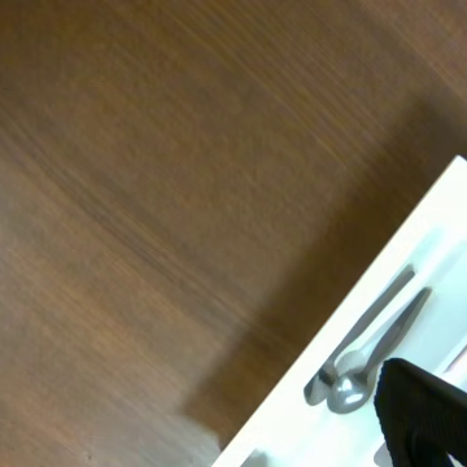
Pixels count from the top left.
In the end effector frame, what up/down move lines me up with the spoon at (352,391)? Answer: Offset is 8.0 inches down.
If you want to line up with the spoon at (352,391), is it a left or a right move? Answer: My answer: right.
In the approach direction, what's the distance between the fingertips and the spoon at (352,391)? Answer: 7.5 inches more.
